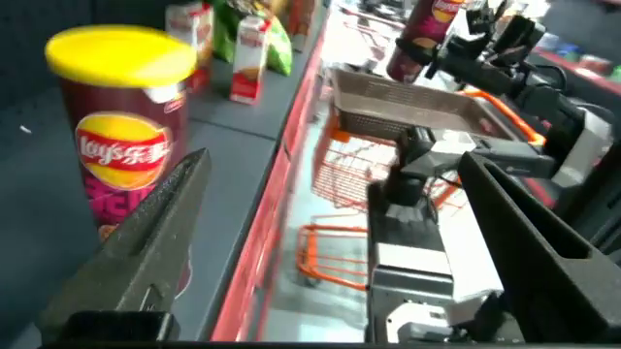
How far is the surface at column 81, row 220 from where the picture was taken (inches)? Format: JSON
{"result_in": 12.4}
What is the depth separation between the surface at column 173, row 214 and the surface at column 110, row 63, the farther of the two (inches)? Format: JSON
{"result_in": 2.3}
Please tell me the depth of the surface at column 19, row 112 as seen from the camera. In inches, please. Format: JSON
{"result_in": 16.1}
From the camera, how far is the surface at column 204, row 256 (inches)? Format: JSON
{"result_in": 12.8}
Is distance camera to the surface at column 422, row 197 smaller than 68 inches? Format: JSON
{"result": true}
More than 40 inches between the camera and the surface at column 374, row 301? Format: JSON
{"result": false}
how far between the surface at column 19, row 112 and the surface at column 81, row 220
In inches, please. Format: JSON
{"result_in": 8.6}
